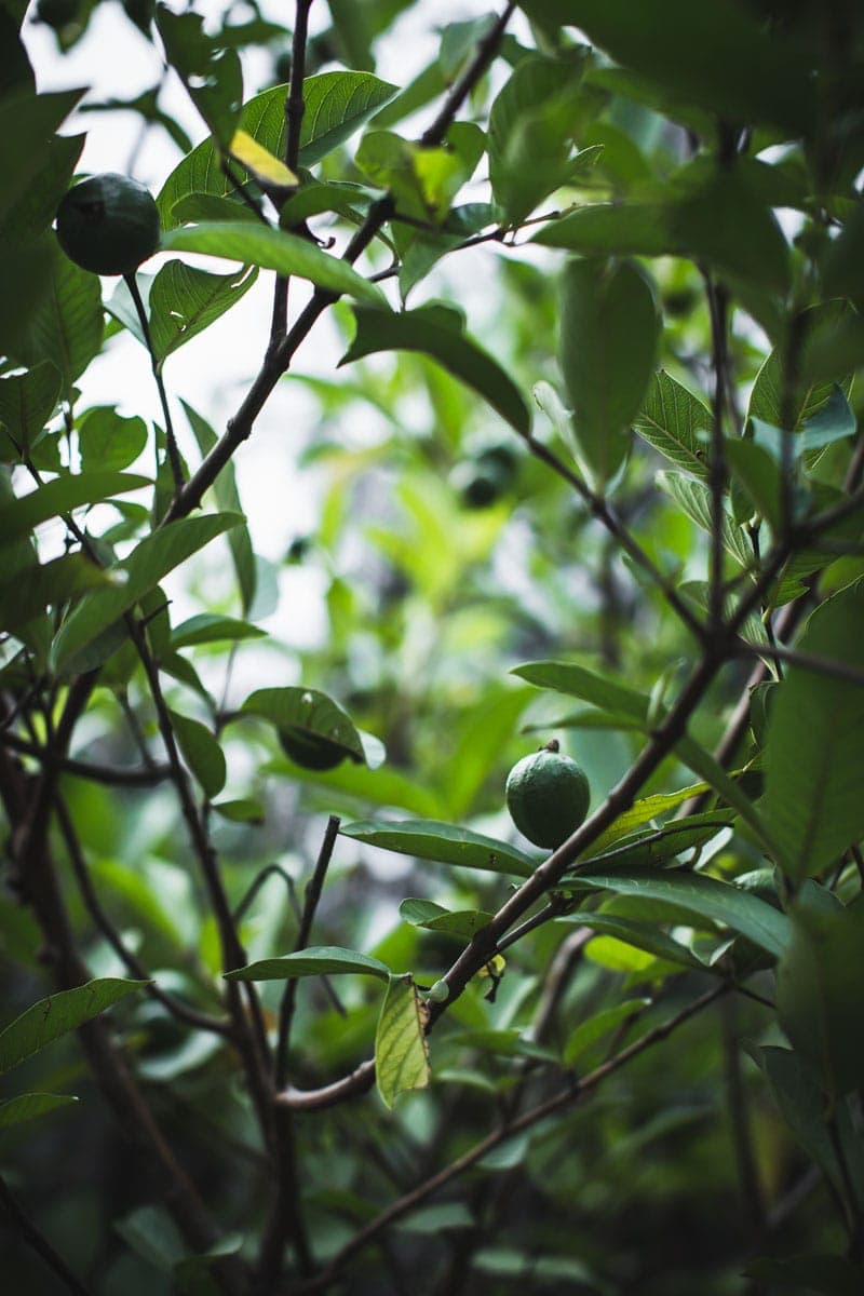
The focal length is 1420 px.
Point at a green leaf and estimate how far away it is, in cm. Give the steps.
Position in the image: (268, 129)
Edges: (157, 201), (388, 82)
Apparent span = sqrt((388 - 157)^2 + (201 - 82)^2) = 260 px
Physical span: about 9.9 cm
Distance from the camera = focal length * physical span / apparent span = 1420 * 9.9 / 260 = 54.1 cm
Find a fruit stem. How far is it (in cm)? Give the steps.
Position in the image: (160, 385)
Edges: (134, 271), (177, 494)
Apparent span = sqrt((177 - 134)^2 + (494 - 271)^2) = 227 px
Physical span: about 8.6 cm
Distance from the camera = focal length * physical span / apparent span = 1420 * 8.6 / 227 = 53.8 cm
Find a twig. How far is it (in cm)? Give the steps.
Position in the image: (496, 1141)
Edges: (294, 1288), (721, 985)
Apparent span = sqrt((721 - 294)^2 + (1288 - 985)^2) = 524 px
Physical span: about 23.5 cm
Distance from the camera = focal length * physical span / apparent span = 1420 * 23.5 / 524 = 63.7 cm
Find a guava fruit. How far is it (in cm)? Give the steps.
Position in the image: (547, 796)
Edges: (547, 744), (548, 849)
Apparent span = sqrt((548 - 547)^2 + (849 - 744)^2) = 105 px
Physical span: about 3.9 cm
Distance from the camera = focal length * physical span / apparent span = 1420 * 3.9 / 105 = 52.7 cm
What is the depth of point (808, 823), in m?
0.453
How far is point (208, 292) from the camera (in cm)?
53.9
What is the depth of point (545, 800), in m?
0.524
